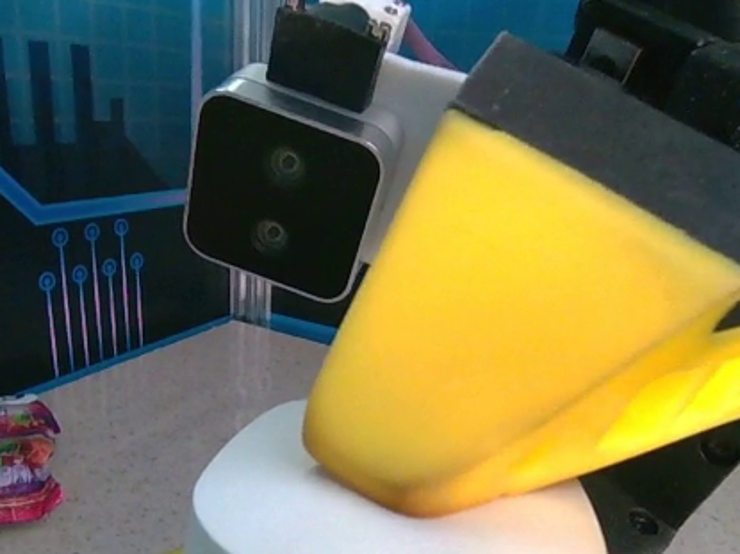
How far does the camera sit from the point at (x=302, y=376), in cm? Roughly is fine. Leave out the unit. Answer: 69
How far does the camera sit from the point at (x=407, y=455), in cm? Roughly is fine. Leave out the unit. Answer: 6
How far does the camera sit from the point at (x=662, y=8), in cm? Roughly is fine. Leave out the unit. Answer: 17
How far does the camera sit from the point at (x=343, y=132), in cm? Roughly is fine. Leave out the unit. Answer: 14
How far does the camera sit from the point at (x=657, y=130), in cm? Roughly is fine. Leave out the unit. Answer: 7
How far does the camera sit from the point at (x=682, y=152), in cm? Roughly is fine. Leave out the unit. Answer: 7
